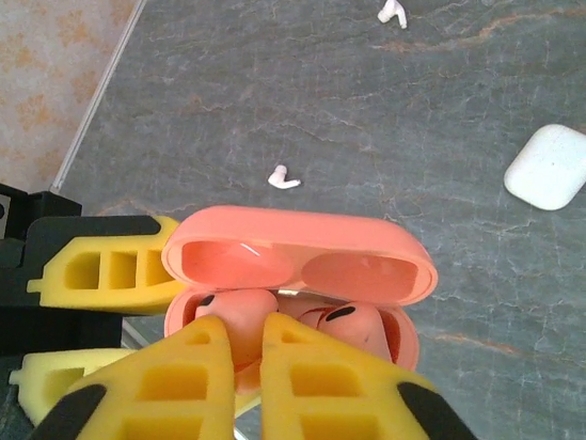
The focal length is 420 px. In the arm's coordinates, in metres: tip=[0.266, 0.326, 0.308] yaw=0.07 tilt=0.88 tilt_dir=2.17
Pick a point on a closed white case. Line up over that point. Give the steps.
Closed white case: at (547, 168)
Spot straight below the gripper: (439, 307)
Offset right in the image ≈ 0.086 m
Offset up in the image ≈ 0.097 m
Image right, in the arm's axes = (cos(yaw), sin(yaw)) = (cos(0.07), sin(0.07)) = (0.998, 0.070)
Image up, in the arm's axes = (-sin(yaw), cos(yaw)) = (-0.070, 0.998)
Move = offset right × image right + offset up × image up = 0.086 × (0.998, 0.070) + 0.097 × (-0.070, 0.998) = (0.079, 0.103) m
New position = tip + move = (0.266, 0.326) + (0.079, 0.103) = (0.345, 0.429) m
Length of the move = √(0.079² + 0.103²) = 0.130 m
Lined up already (within 0.02 m)? 0.130 ≥ 0.02, so no
